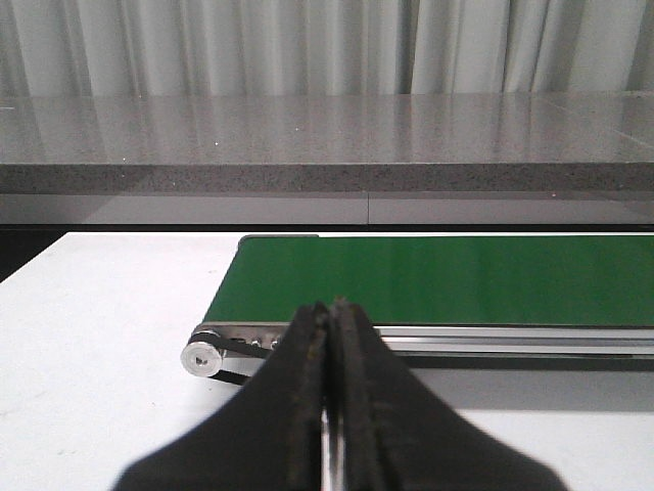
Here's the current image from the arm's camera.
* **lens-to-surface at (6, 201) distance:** 26.9 in
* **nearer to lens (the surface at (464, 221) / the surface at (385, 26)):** The surface at (464, 221)
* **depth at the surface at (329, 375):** 4.2 in
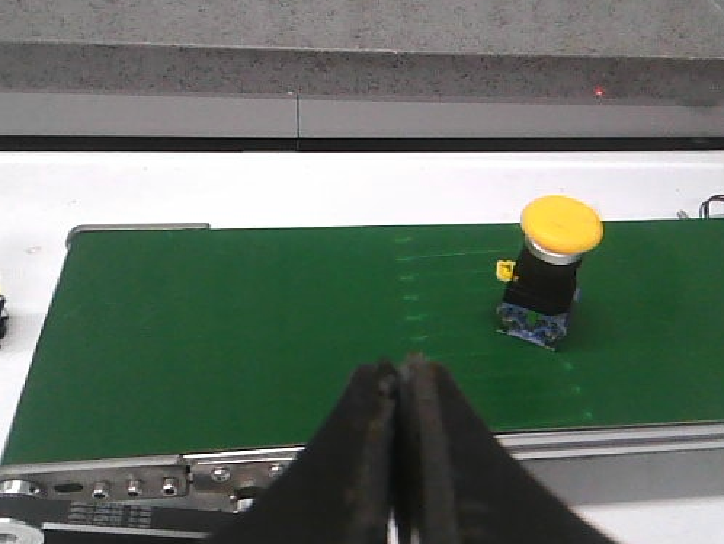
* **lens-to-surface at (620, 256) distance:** 16.5 in
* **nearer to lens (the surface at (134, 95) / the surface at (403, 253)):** The surface at (403, 253)
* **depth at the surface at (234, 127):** 23.2 in
